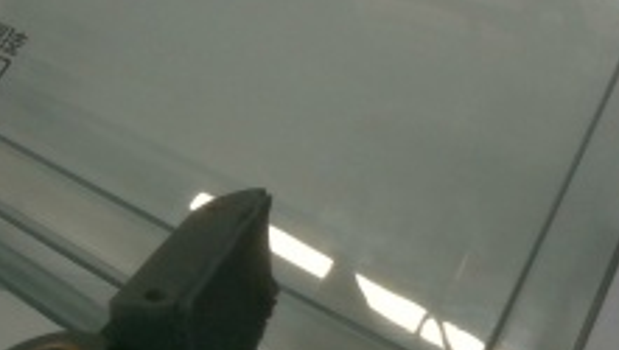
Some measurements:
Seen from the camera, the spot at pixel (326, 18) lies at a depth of 0.150m.
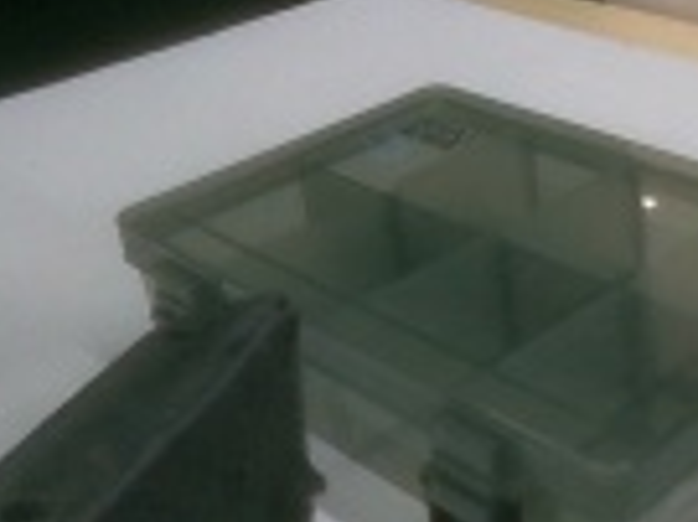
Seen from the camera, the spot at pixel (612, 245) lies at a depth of 0.355m.
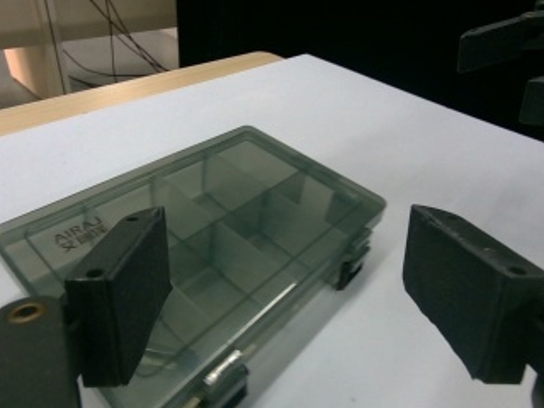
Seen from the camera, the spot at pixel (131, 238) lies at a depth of 0.079m.
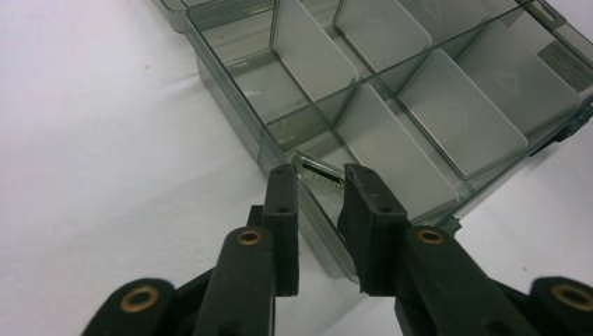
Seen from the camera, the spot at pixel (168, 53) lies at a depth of 0.169m.
